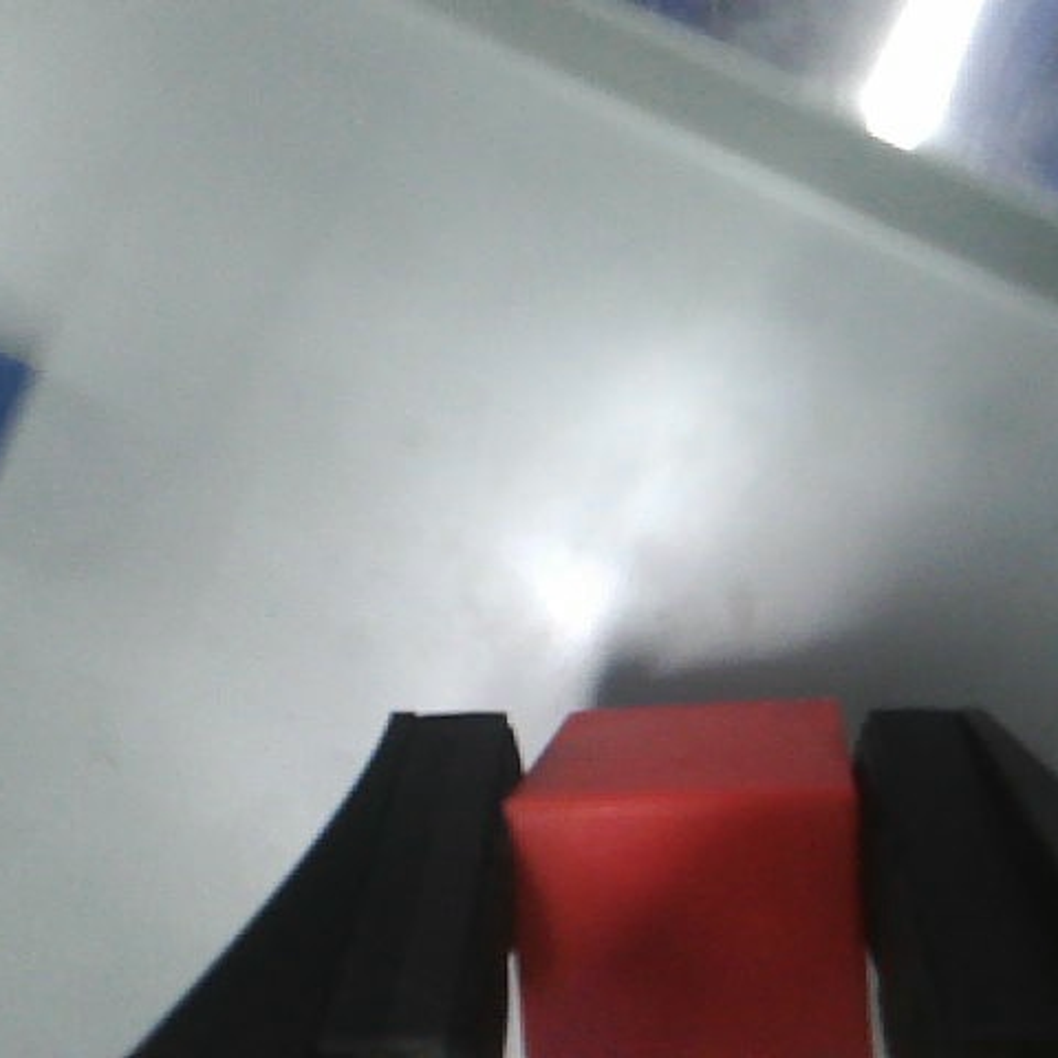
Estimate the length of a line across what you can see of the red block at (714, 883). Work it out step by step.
Real size: about 3.1 cm
Endpoints: (516, 895), (855, 876)
Apparent size = sqrt((855 - 516)^2 + (895 - 876)^2) = 340 px
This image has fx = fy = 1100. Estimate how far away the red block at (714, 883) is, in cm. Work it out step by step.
Distance = focal length * real size / apparent size = 1100 * 3.1 / 340 = 10.0 cm
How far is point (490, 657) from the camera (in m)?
0.195
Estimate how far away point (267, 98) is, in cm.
20.3
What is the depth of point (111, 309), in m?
0.203
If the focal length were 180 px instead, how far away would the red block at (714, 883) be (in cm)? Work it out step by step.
Distance = focal length * real size / apparent size = 180 * 3.1 / 340 = 1.6 cm
